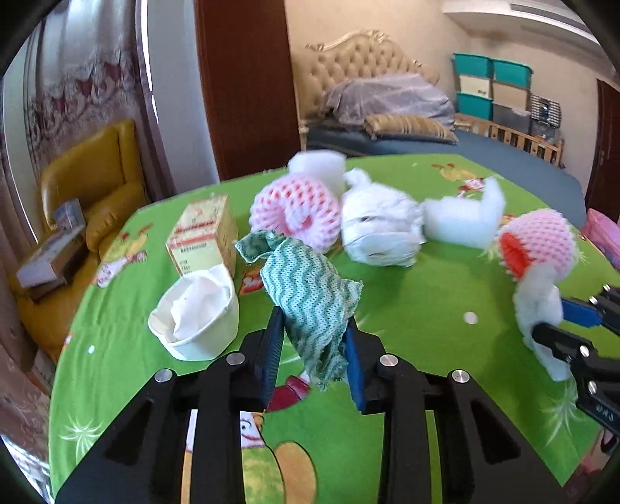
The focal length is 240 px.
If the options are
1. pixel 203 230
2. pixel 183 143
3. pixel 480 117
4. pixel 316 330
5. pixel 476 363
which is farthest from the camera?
pixel 480 117

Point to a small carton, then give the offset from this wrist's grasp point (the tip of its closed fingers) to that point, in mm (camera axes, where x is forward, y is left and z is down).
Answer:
(204, 237), offset (58, 91, -51)

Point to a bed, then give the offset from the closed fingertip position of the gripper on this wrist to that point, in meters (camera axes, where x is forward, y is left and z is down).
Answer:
(388, 105), offset (1.307, -0.558, -1.142)

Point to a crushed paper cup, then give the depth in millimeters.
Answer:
(198, 314), 147 millimeters

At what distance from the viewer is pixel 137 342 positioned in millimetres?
163

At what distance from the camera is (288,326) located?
0.11 m

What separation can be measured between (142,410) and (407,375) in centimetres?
8.8

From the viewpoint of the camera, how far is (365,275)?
0.687ft

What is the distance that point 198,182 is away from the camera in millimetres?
1337

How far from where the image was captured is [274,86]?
22.68 inches

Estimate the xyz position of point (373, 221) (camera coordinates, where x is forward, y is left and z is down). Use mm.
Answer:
(175, -46, -26)

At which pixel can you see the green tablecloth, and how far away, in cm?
(419, 310), 17.2 cm

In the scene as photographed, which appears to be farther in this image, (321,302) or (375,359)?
(321,302)

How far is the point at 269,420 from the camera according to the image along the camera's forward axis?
11.9 cm

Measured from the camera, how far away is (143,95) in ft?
3.21

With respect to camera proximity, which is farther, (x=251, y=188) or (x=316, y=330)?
(x=251, y=188)

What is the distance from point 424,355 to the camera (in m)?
0.14

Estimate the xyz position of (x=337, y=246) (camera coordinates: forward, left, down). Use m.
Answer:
(0.243, -0.026, -0.010)

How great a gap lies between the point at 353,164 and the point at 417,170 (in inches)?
5.15

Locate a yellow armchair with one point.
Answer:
(101, 182)

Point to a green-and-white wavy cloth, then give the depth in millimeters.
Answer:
(306, 287), 110 millimeters

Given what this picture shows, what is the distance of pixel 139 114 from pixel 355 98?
1.47 m

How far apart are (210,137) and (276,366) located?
704mm
